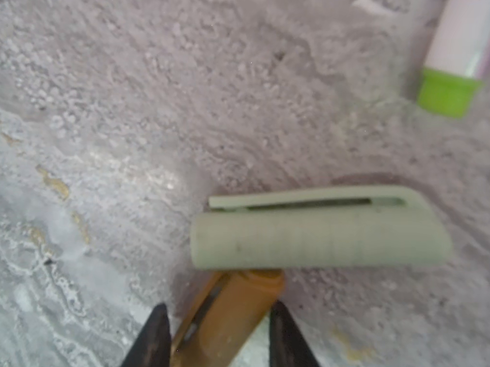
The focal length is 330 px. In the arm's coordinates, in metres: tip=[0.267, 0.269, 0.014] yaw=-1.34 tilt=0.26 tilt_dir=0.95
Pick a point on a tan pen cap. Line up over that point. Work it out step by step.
Tan pen cap: pixel (222, 336)
Spot straight below the gripper: (213, 322)
Gap right in the image ≈ 0.003 m
Gap up in the image ≈ 0.003 m
Image right, in the arm's axes = (cos(yaw), sin(yaw)) = (cos(-1.34), sin(-1.34)) = (0.229, -0.973)
Image up, in the arm's axes = (-sin(yaw), cos(yaw)) = (0.973, 0.229)
Move = gap right × image right + gap up × image up = 0.003 × (0.229, -0.973) + 0.003 × (0.973, 0.229) = (0.004, -0.002) m
New position = tip + move = (0.267, 0.269) + (0.004, -0.002) = (0.271, 0.267) m
Length of the move = √(0.004² + (-0.002)²) = 0.004 m
Lined up before the move (within 0.02 m)? 0.004 < 0.02, so yes
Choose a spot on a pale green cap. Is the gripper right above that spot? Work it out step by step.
Pale green cap: pixel (317, 238)
Spot straight below the gripper: (213, 322)
Gap right in the image ≈ 0.025 m
Gap up in the image ≈ 0.032 m
Image right, in the arm's axes = (cos(yaw), sin(yaw)) = (cos(-1.34), sin(-1.34)) = (0.229, -0.973)
Image up, in the arm's axes = (-sin(yaw), cos(yaw)) = (0.973, 0.229)
Move = gap right × image right + gap up × image up = 0.025 × (0.229, -0.973) + 0.032 × (0.973, 0.229) = (0.037, -0.017) m
New position = tip + move = (0.267, 0.269) + (0.037, -0.017) = (0.304, 0.252) m
Length of the move = √(0.037² + (-0.017)²) = 0.041 m
Lined up (within 0.02 m)? 0.041 ≥ 0.02, so no
